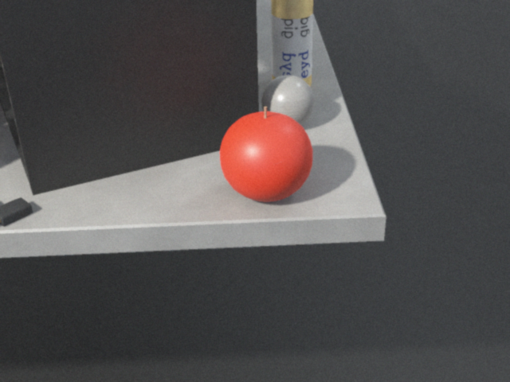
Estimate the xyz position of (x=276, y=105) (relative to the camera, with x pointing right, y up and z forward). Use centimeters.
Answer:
(2.2, 8.9, 72.1)

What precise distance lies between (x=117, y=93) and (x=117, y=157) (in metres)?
0.065

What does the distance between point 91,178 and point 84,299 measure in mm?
865

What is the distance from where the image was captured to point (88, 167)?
0.663 metres

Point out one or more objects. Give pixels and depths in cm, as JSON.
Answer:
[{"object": "ball", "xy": [289, 98], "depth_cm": 71.7}]

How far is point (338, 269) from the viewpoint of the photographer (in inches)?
60.64

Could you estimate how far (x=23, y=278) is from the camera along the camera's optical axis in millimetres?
1541

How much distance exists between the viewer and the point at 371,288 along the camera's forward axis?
1.483 metres

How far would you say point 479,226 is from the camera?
5.464 ft

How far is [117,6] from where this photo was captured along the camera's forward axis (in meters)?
0.600

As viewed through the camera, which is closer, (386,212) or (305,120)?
(305,120)

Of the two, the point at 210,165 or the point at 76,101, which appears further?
the point at 210,165

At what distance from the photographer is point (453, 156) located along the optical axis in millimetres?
1953

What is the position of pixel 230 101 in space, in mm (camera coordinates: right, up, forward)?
(-24, 89, 694)

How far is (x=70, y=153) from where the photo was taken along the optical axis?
0.648 metres

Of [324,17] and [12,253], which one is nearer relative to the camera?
[12,253]

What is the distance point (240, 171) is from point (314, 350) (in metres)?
0.816

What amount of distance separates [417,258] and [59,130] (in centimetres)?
110.0
